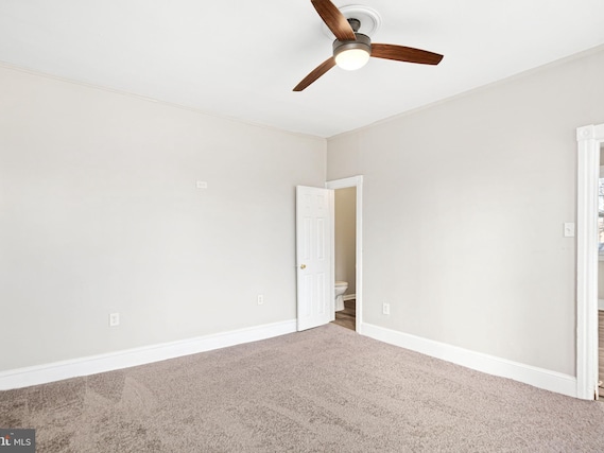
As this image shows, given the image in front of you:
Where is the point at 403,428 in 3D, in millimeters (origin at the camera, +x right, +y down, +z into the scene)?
(673, 1332, 2275)

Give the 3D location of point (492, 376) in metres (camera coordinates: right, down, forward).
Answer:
(1.69, 1.33, 3.07)

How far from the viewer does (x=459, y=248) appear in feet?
11.2

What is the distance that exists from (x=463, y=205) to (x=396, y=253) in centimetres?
93

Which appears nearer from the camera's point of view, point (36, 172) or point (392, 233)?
point (36, 172)

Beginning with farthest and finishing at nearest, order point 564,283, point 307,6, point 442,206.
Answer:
point 442,206, point 564,283, point 307,6

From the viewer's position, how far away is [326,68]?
92.1 inches

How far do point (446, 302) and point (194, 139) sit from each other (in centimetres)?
317

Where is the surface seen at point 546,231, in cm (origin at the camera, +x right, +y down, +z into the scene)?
(201, 4, 283)

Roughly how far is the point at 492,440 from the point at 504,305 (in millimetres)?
1290

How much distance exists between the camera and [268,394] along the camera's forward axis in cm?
277

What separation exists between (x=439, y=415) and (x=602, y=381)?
1656 mm

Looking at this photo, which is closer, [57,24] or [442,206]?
[57,24]

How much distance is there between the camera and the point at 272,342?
13.5 ft

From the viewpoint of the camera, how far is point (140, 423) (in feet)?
7.67

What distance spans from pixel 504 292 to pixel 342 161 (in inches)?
101

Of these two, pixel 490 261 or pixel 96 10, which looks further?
pixel 490 261

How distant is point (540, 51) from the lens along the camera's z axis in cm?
260

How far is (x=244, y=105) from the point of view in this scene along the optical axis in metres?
3.68

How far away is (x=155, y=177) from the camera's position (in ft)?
11.5

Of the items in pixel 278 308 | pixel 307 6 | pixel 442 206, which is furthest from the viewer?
pixel 278 308

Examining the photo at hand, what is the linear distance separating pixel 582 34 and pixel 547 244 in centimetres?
154

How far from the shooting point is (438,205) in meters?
3.59
